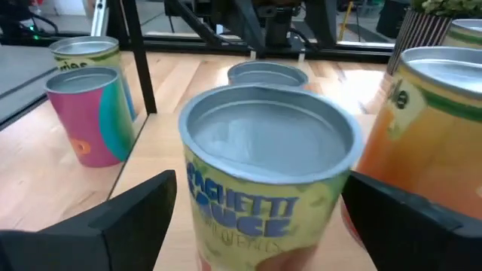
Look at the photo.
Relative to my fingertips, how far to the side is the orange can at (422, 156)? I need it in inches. It comes to 2.5 in right.
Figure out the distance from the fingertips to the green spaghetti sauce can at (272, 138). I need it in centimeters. About 2.0 cm.
